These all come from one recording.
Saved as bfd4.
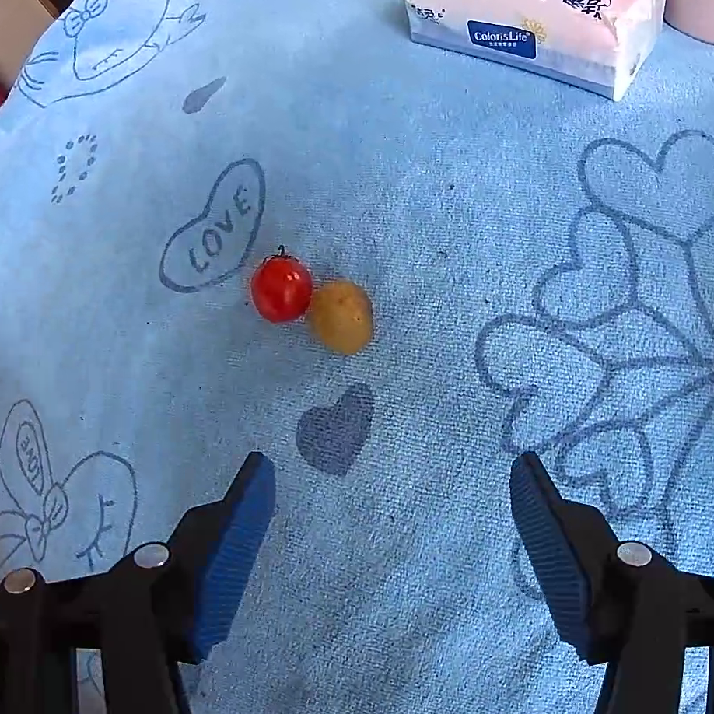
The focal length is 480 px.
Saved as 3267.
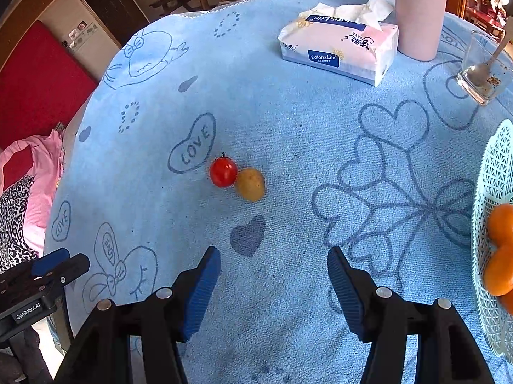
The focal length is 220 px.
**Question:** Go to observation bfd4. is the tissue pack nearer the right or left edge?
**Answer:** right

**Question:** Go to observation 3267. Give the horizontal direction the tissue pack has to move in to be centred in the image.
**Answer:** left

